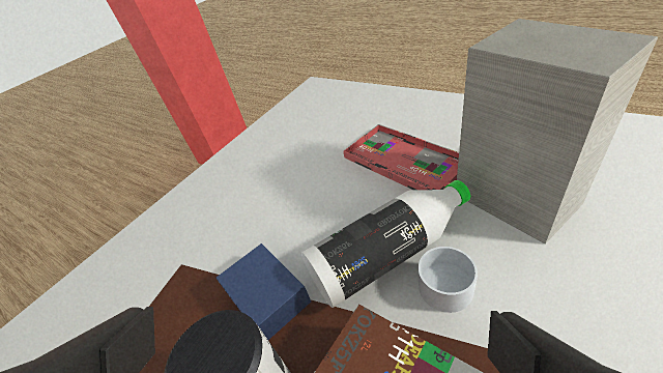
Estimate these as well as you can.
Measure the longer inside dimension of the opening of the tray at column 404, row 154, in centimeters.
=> 17.4 centimeters.
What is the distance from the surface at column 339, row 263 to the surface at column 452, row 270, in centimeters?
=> 13.1 centimeters.
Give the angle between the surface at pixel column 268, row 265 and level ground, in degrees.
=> 0 deg.
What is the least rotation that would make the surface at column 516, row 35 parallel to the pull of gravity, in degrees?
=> 90 deg.
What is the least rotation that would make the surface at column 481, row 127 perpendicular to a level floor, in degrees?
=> 0 deg.
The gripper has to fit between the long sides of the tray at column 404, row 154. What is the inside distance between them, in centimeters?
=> 8.8 centimeters.
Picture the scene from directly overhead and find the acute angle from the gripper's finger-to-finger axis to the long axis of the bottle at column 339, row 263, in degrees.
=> 30 deg.
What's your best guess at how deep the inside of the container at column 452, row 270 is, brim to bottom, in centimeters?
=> 2.8 centimeters.
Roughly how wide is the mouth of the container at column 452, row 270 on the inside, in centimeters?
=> 5.3 centimeters.
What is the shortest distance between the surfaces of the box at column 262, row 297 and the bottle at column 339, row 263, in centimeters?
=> 1.4 centimeters.
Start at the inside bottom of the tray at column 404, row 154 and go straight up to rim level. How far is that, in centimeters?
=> 1.2 centimeters.
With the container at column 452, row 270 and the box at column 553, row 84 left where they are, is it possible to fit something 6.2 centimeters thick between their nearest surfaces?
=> Yes.
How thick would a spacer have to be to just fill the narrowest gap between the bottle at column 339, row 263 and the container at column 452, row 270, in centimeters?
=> 1.1 centimeters.
